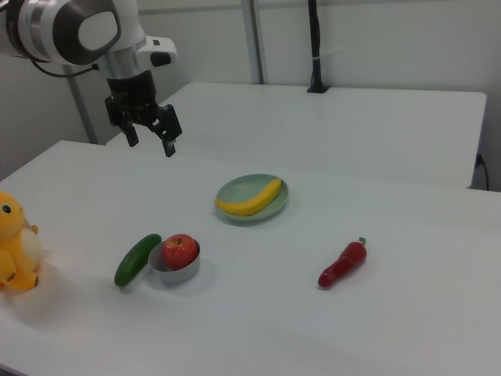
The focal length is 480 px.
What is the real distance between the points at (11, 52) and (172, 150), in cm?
30.3
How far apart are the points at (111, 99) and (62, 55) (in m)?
0.218
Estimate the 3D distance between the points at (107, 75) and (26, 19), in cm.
15.0
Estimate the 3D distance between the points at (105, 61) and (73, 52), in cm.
10.1
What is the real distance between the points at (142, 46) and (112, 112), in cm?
16.9
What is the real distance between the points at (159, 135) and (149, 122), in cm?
2.8
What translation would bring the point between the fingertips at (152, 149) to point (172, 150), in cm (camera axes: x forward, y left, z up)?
-3.7, -4.5, -0.4
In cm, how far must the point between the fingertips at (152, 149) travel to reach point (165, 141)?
6.1
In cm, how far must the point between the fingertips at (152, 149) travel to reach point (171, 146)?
6.1
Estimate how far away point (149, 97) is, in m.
0.819
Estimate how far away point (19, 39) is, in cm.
67.7
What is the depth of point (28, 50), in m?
0.685
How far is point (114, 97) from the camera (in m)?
0.816
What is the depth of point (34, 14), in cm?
65.1
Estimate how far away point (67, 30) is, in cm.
64.0
